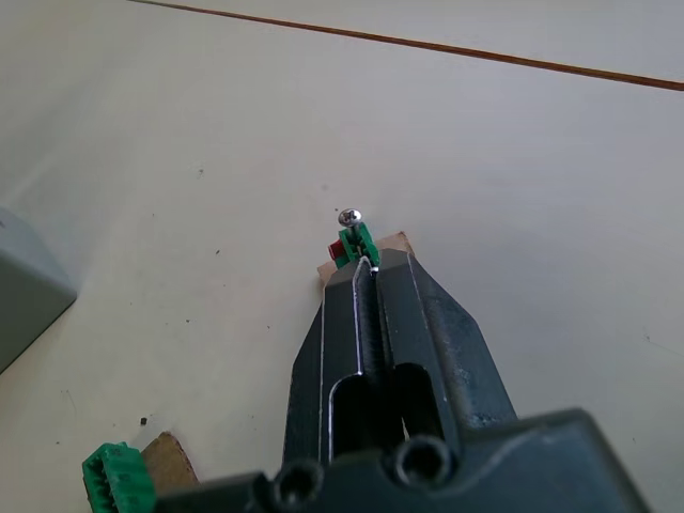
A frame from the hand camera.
Question: Find the depth of the point at (541, 364). Reply in plain English.
Answer: The point at (541, 364) sits about 10.0 cm away.

Question: How far away from the viewer does the point at (73, 428) sit? Reply in plain English.
Answer: About 14.3 cm.

Question: If you measured straight from the point at (459, 207) to the point at (553, 378) with a ruler, what would you get? Reply in plain English.
Answer: Looks like 5.5 cm.

